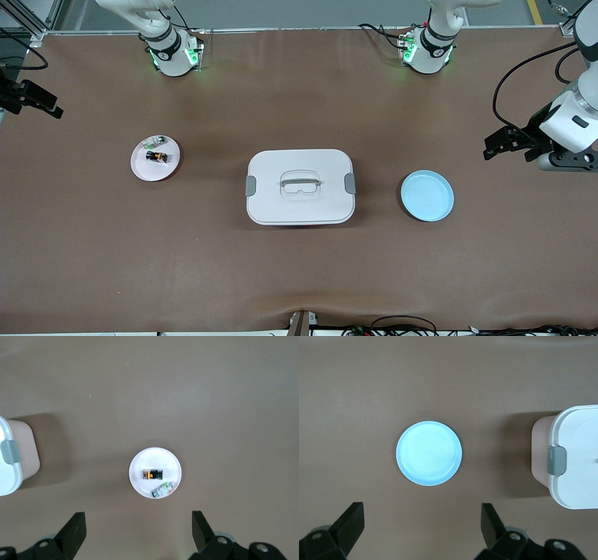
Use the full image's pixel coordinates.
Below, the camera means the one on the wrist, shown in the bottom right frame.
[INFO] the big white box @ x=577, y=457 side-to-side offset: Right: 0.33 m
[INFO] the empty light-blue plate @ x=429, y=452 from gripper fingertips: 0.41 m
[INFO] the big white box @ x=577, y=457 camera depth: 0.44 m
